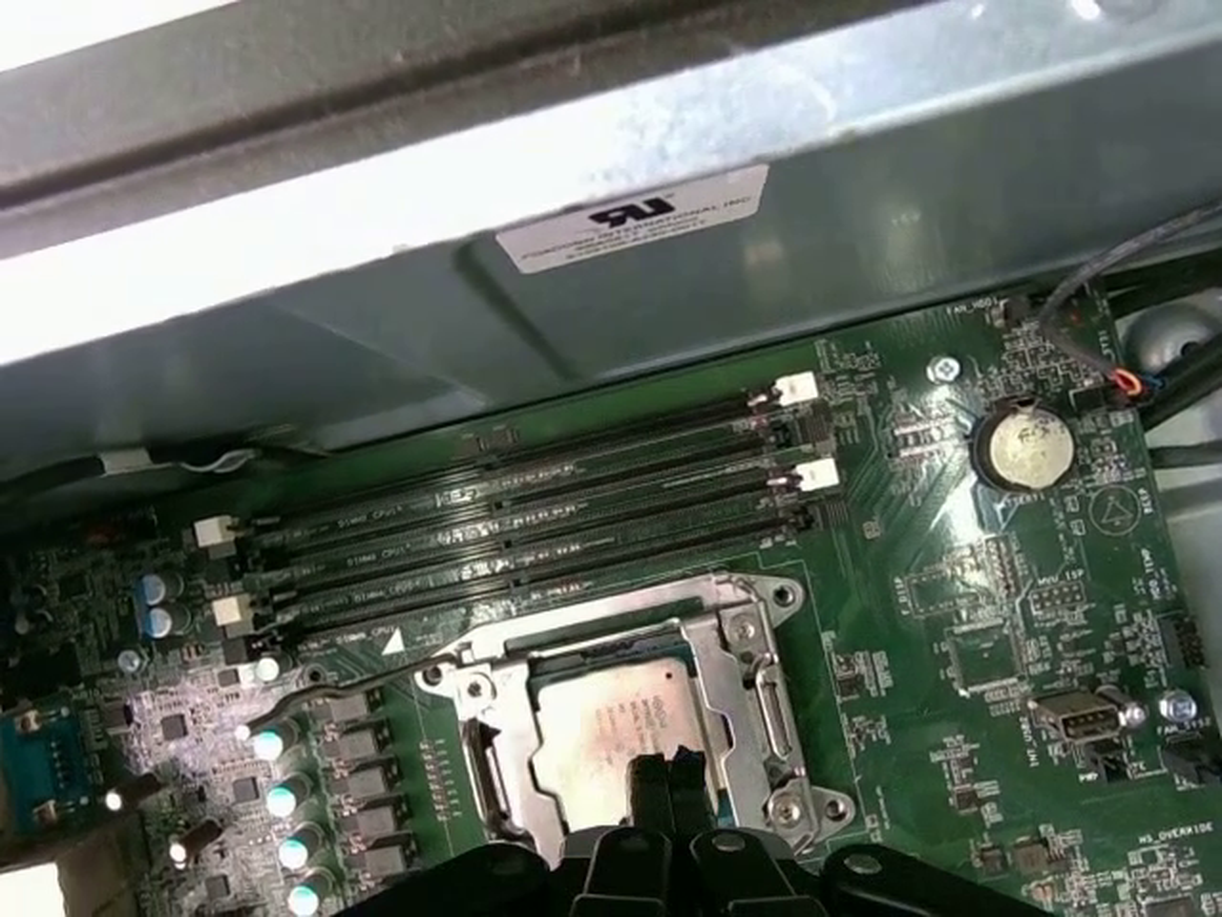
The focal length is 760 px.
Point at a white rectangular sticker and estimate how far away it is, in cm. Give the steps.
Position in the image: (722, 199)
Edges: (509, 254), (762, 188)
Apparent size = sqrt((762 - 509)**2 + (254 - 188)**2) = 261 px
Physical size ~ 3.0 cm
Distance from the camera = focal length * physical size / apparent size = 760 * 3.0 / 261 = 8.7 cm
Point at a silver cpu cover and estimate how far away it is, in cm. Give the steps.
Position in the image: (566, 692)
Edges: (470, 778), (788, 704)
Apparent size = sqrt((788 - 470)**2 + (778 - 704)**2) = 326 px
Physical size ~ 8.2 cm
Distance from the camera = focal length * physical size / apparent size = 760 * 8.2 / 326 = 19.1 cm
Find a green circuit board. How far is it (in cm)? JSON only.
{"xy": [969, 600], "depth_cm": 19.0}
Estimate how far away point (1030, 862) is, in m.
0.187
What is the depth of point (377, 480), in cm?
20.2
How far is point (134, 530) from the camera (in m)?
0.206
